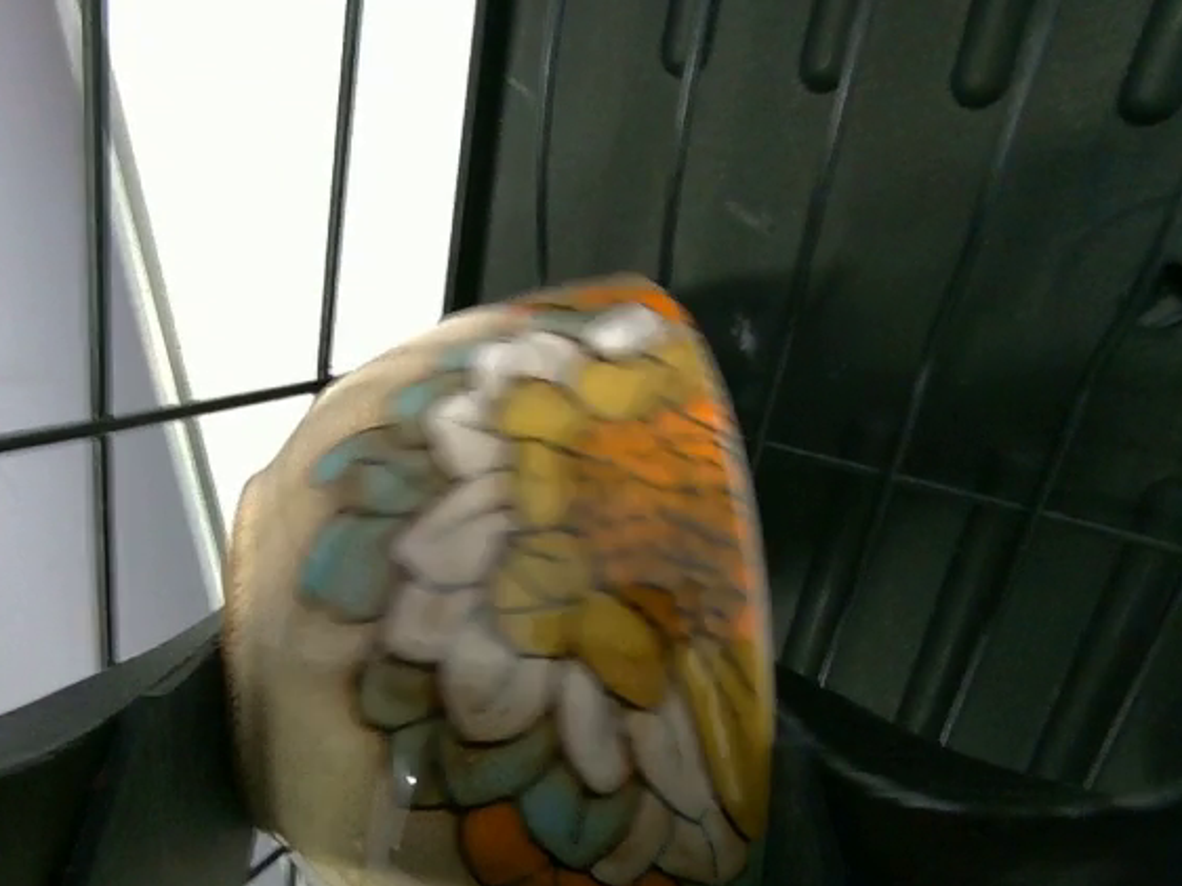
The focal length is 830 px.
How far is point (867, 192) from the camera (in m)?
0.175
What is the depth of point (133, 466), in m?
0.320
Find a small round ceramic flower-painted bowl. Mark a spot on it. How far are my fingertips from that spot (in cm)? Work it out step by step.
Where the fingertips would meet: pixel (475, 608), depth ≈ 14.9 cm
Small round ceramic flower-painted bowl: pixel (499, 668), depth ≈ 8.5 cm
Forward = object depth - fingertip depth = 8.5 - 14.9 = -6.4 cm
Right of the fingertips ≈ 0.5 cm
Down from the fingertips ≈ -0.1 cm
Distance = √(forward² + right² + down²) = √((-6.4)² + 0.5² + (-0.1)²) = 6.4 cm
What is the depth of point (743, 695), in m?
0.086
